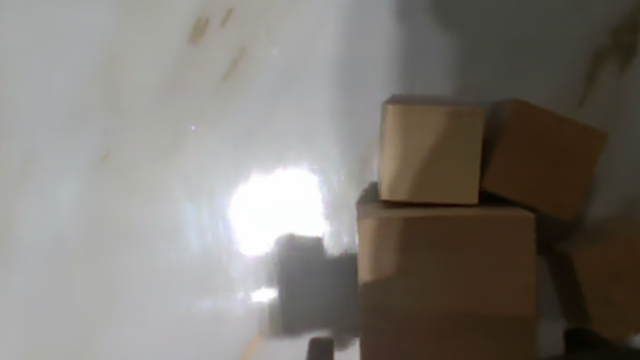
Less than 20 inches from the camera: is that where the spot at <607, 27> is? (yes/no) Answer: Yes
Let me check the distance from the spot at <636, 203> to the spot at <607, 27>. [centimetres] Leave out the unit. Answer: 6.1
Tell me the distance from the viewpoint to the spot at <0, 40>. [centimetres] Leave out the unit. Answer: 23.9
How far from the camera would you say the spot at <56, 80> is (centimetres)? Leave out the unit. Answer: 23.9
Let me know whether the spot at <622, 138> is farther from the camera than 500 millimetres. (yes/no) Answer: No
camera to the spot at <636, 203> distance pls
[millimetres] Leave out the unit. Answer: 236
